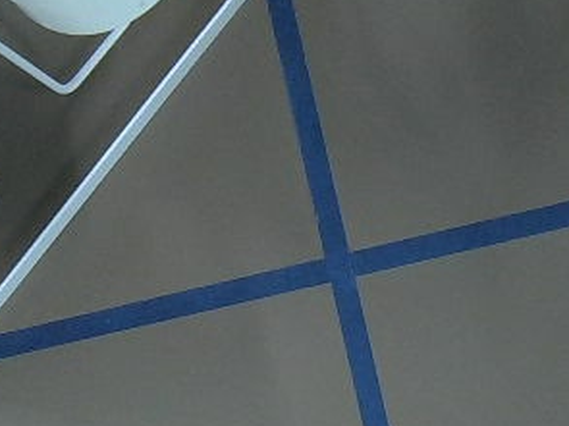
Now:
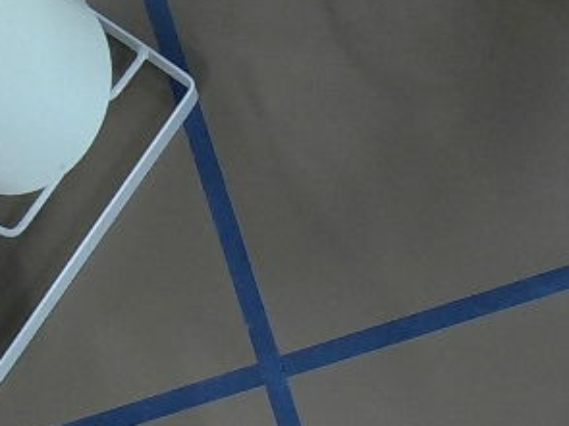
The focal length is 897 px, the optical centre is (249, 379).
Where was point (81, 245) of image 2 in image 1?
[140, 111]
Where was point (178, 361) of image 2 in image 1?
[237, 249]
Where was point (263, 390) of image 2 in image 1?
[328, 288]
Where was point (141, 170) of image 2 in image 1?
[212, 31]
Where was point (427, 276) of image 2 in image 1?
[520, 176]
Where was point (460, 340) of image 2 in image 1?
[549, 249]
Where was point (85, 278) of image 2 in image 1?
[141, 149]
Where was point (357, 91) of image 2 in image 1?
out of view
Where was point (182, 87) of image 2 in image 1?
out of view
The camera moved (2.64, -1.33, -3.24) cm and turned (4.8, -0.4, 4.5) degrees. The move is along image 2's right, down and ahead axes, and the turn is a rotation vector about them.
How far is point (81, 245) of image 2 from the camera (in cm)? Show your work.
Match in image 1: (140, 111)
Lens distortion: small
Corrected for the turn = (140, 111) rotated by (-4.8, 0.4, -4.5) degrees = (131, 200)
Shift in x = 131 − 81 = 50 px
Pixels from centre = 131 − 249 = -118 px
Depth = (focal length × move right − pixels from centre × move ahead) ÷ shift = (897 × 2.64 − (-118) × (-3.24)) ÷ 50 = (2368.08 − 382.32) ÷ 50 = 1985.76 ÷ 50 = 39.7 cm
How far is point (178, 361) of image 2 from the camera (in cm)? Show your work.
Match in image 1: (237, 249)
Lens distortion: small
Corrected for the turn = (237, 249) rotated by (-4.8, 0.4, -4.5) degrees = (236, 326)
Shift in x = 236 − 178 = 58 px
Pixels from centre = 236 − 249 = -13 px
Depth = (focal length × move right − pixels from centre × move ahead) ÷ shift = (897 × 2.64 − (-13) × (-3.24)) ÷ 58 = (2368.08 − 42.12) ÷ 58 = 2325.96 ÷ 58 = 40.1 cm
